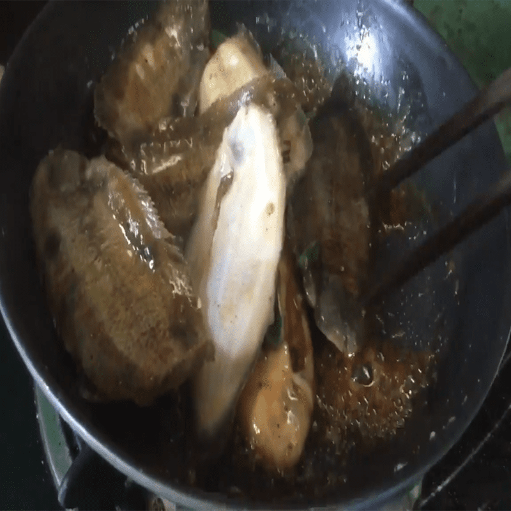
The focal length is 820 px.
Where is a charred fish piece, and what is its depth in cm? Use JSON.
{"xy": [114, 279], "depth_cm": 42.5}
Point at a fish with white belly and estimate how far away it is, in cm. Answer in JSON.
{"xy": [237, 260], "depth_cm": 45.3}
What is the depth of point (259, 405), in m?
0.453
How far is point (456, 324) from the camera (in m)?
0.484
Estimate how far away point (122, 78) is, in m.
0.499
